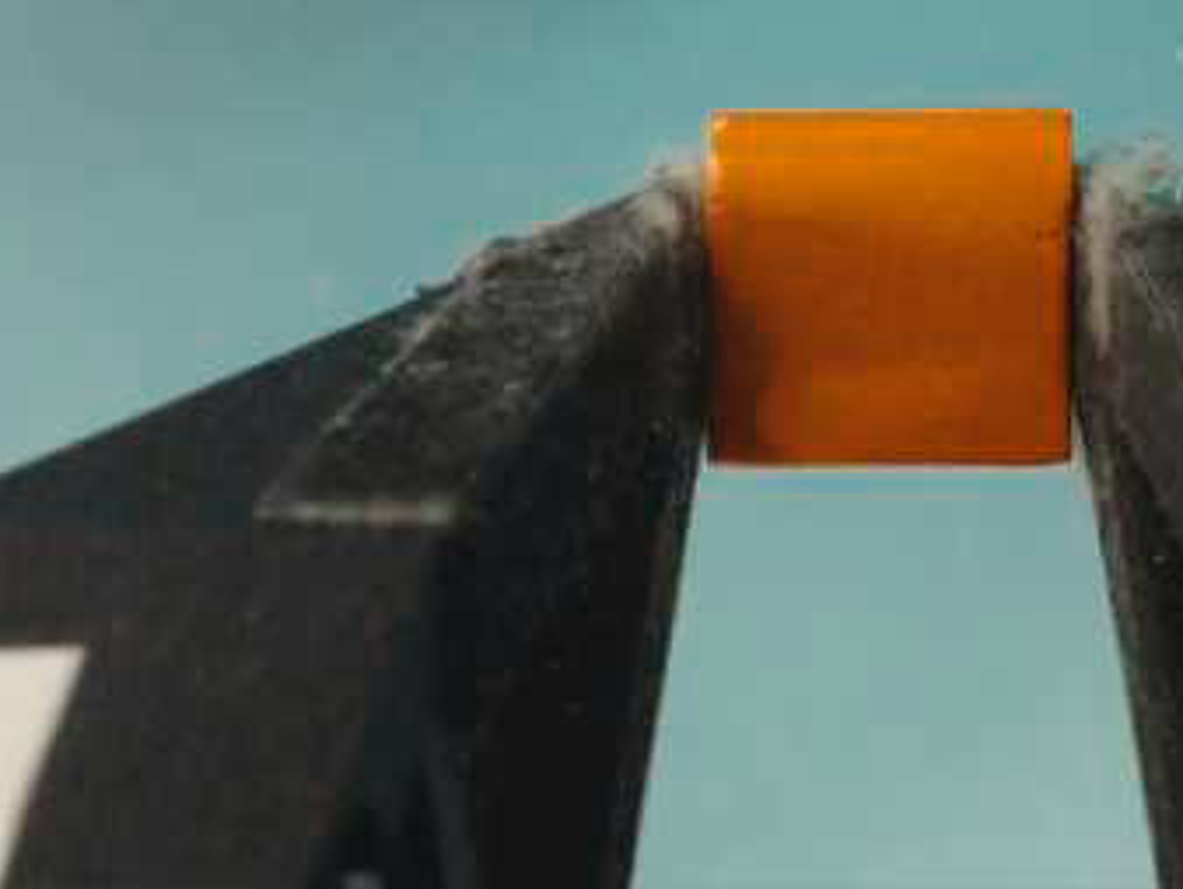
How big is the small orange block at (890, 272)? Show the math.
Actual size ≈ 2.2 cm
Edges: (890, 110), (890, 467)
Size in pixels = 467 − 110 = 357 px
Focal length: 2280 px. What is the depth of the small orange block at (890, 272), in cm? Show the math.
Depth = focal length × actual size / size in pixels = 2280 × 2.2 / 357 = 14.1 cm
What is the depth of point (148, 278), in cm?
30.9
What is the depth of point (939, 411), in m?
0.14
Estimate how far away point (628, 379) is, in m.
0.12
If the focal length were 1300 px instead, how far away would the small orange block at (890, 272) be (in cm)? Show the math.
Depth = focal length × actual size / size in pixels = 1300 × 2.2 / 357 = 8.0 cm
